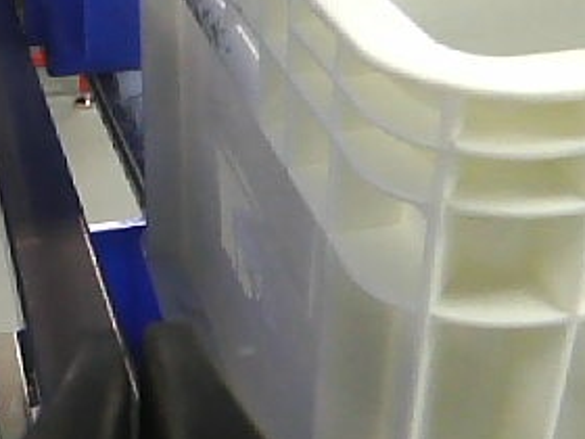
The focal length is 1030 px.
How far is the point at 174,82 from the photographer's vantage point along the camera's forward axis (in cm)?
36.0

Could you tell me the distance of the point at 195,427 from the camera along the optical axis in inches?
3.73

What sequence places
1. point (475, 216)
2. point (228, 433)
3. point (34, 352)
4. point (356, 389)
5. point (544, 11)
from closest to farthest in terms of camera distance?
point (228, 433) → point (475, 216) → point (356, 389) → point (34, 352) → point (544, 11)

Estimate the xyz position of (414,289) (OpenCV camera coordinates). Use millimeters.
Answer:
(22, 13, 197)

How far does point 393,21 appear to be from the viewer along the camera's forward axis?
7.36 inches

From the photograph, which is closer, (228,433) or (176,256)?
(228,433)

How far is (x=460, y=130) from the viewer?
17.4cm

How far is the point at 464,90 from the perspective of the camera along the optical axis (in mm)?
168

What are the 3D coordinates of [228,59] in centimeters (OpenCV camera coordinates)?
(-1.7, -4.3, 27.8)

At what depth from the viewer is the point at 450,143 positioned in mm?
175

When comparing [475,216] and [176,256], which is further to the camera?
[176,256]

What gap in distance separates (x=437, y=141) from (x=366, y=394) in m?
0.073

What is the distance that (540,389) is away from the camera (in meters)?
0.214

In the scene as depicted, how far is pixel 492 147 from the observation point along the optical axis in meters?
0.175

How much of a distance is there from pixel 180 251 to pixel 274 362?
135 millimetres

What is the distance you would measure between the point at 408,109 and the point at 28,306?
275 millimetres

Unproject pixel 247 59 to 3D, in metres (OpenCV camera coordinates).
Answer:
(-0.011, -0.040, 0.258)

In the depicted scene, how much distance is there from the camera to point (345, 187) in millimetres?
207

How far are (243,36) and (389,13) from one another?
2.89 inches

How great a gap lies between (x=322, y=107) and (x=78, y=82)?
1.625 ft

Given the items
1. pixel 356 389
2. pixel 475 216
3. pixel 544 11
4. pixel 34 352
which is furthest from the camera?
pixel 544 11

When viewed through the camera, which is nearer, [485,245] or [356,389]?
[485,245]

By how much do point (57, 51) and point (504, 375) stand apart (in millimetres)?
478
